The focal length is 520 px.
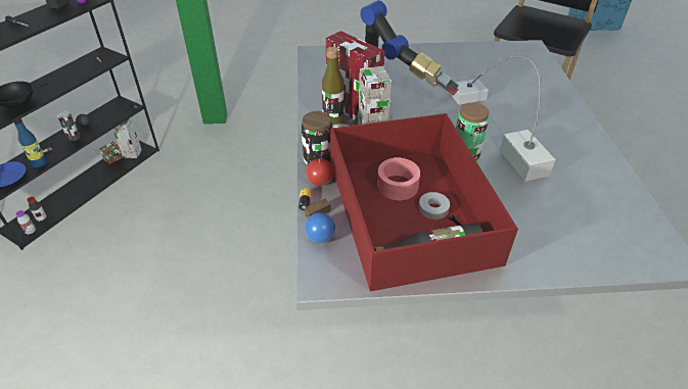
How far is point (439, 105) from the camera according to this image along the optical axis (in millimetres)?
1537

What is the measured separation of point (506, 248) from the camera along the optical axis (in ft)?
3.503

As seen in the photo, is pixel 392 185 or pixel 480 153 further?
pixel 480 153

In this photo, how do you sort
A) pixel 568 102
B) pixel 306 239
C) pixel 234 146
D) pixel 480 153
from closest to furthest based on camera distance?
pixel 306 239 < pixel 480 153 < pixel 568 102 < pixel 234 146

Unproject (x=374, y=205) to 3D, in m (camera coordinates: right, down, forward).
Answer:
(0.074, 0.026, 1.236)

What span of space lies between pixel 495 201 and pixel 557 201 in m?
0.251

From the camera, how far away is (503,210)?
1.066m

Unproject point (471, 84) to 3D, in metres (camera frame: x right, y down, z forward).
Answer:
(0.382, -0.329, 1.529)

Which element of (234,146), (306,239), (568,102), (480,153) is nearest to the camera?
(306,239)

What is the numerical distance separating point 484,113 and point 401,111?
1.028 feet

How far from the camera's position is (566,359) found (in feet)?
6.226

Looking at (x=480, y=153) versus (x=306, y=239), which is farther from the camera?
(x=480, y=153)

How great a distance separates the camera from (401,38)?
1421mm

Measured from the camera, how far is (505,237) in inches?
40.92

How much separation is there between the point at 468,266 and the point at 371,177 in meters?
0.352

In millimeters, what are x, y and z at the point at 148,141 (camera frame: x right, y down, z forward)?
(-1044, -286, 2787)

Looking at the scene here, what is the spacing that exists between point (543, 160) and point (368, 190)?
1.434 ft

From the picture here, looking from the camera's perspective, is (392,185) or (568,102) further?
(568,102)

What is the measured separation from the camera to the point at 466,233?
1.097 m

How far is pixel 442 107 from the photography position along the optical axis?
152.9 centimetres

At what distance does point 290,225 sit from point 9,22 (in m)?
1.365

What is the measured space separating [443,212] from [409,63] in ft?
1.512

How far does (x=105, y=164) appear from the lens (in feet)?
8.631
